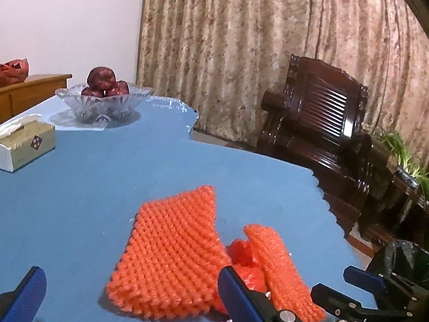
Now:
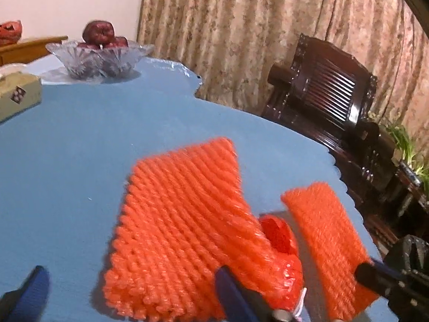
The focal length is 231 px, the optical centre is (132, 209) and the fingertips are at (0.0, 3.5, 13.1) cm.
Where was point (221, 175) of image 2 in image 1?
[201, 214]
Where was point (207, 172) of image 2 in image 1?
[192, 212]
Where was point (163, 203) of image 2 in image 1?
[158, 235]
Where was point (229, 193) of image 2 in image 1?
[205, 226]
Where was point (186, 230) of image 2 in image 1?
[174, 254]
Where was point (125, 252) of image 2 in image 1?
[128, 268]
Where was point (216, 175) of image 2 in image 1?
[198, 214]
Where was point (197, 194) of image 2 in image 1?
[183, 227]
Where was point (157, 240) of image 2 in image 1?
[152, 261]
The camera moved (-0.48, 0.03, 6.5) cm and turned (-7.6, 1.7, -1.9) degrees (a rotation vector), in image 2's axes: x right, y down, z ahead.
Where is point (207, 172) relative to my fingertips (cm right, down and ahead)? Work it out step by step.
Match in image 1: (192, 212)
Lens distortion: too large to triangulate
Depth ~ 15.7 cm
Right of the camera ~ 5.3 cm
Down from the camera ~ -2.6 cm
From the fingertips = (right, down, depth) - fingertips = (5.3, -2.6, 15.7) - (0.0, 3.5, 13.1) = (5.3, -6.1, 2.6) cm
Between the fingers? no
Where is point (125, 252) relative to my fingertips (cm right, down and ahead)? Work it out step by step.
Match in image 1: (128, 268)
Lens distortion: too large to triangulate
Depth ~ 13.7 cm
Right of the camera = (x - centre x) * depth / focal length = (125 - 132) * 13.7 / 231 = -0.4 cm
Down from the camera = (y - centre y) * depth / focal length = (252 - 209) * 13.7 / 231 = 2.6 cm
From the fingertips = (right, down, depth) - fingertips = (-0.4, 2.6, 13.7) - (0.0, 3.5, 13.1) = (-0.4, -0.9, 0.6) cm
Between the fingers? maybe
